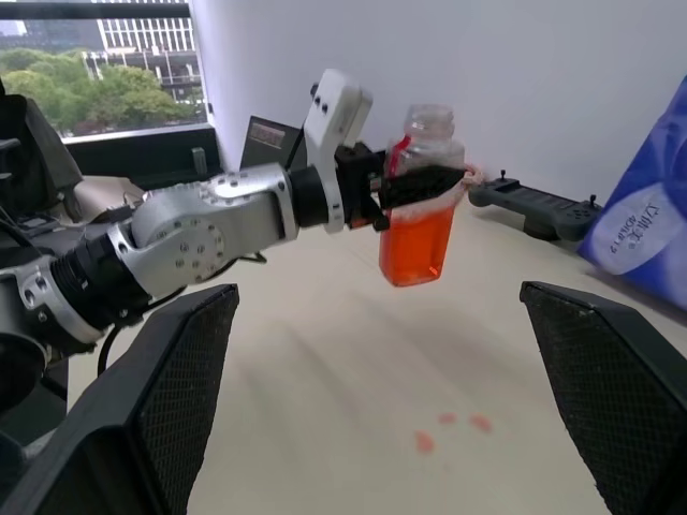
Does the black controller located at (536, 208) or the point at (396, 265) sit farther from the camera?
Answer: The black controller located at (536, 208)
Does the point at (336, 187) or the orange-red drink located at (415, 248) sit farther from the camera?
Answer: The orange-red drink located at (415, 248)
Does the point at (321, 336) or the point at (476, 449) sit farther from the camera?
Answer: The point at (321, 336)
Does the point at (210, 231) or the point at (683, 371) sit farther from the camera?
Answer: The point at (210, 231)
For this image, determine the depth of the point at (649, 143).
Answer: Approximately 52 centimeters
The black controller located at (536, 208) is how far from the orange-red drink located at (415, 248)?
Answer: Approximately 37 centimeters
